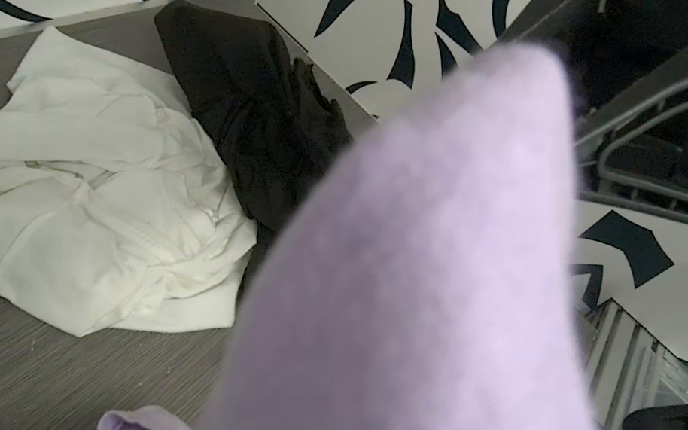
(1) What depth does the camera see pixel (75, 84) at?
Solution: roughly 49.6 cm
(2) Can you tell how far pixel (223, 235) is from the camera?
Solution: roughly 49.0 cm
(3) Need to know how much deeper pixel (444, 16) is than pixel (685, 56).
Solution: roughly 56.8 cm
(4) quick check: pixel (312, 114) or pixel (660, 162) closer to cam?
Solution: pixel (660, 162)
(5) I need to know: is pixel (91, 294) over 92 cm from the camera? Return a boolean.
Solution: false
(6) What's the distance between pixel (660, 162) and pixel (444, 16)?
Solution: roughly 60.2 cm
